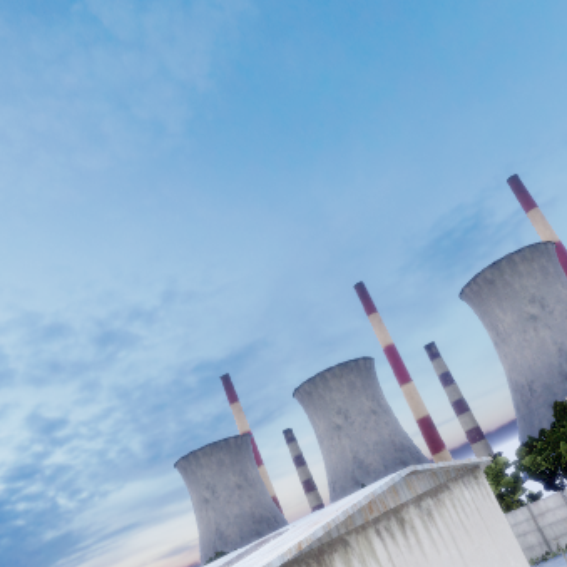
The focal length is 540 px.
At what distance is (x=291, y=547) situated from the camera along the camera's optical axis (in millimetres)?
11568

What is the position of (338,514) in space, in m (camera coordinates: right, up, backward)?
(1.51, -6.08, -13.37)

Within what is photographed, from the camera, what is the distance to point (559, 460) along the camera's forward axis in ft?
127

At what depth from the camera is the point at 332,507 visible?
1705cm

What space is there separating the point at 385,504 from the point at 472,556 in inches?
211

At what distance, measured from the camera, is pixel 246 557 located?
1507 cm

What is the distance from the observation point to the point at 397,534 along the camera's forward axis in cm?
1576

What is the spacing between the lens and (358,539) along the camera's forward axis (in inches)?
564

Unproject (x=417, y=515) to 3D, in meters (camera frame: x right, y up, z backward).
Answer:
(4.66, -8.04, -17.21)

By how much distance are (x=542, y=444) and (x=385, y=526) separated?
1265 inches

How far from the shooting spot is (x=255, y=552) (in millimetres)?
15275

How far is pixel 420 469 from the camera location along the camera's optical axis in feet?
58.9

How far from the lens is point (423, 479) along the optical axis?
19.0 meters

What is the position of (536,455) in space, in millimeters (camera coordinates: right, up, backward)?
(20294, -13893, -39204)
